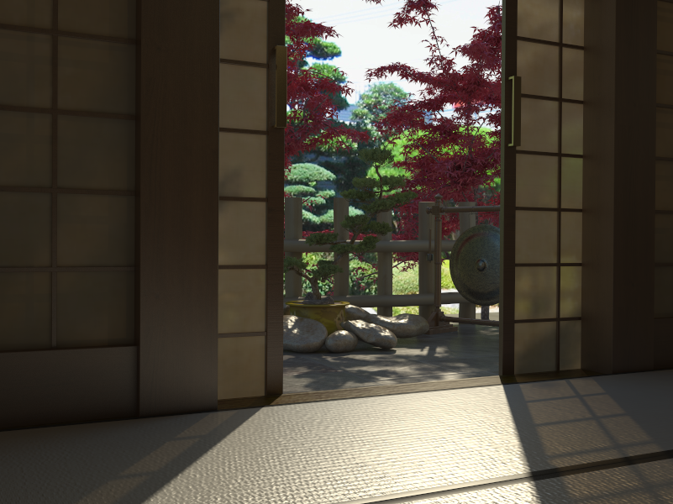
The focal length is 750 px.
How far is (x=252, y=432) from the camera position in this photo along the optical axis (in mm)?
2198

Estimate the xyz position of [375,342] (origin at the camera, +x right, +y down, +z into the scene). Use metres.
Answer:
(0.24, 0.56, 4.62)

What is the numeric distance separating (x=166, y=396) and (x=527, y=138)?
1926 mm

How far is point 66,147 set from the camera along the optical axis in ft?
7.78

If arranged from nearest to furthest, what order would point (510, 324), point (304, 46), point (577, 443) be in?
point (577, 443) → point (510, 324) → point (304, 46)

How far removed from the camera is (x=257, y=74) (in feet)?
9.06

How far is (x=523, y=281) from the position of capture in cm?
332

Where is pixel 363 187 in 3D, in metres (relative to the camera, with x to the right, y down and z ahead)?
(0.18, -0.43, 4.98)

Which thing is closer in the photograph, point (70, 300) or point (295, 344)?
point (70, 300)

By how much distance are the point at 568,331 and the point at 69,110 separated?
92.2 inches

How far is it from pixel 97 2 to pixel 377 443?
165 centimetres

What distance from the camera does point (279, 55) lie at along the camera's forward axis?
8.98 feet

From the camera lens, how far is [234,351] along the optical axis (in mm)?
2739

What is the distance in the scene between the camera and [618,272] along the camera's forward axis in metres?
3.29

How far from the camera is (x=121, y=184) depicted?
8.03 feet

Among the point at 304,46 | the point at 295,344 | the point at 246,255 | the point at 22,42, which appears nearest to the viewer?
the point at 22,42

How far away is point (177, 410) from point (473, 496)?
1143 millimetres

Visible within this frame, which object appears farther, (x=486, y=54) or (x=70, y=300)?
(x=486, y=54)

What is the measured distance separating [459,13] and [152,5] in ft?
26.8

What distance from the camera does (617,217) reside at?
3.28 meters

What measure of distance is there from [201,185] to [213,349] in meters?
0.55

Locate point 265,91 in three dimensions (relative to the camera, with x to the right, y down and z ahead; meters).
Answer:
(-0.27, -0.60, 2.78)
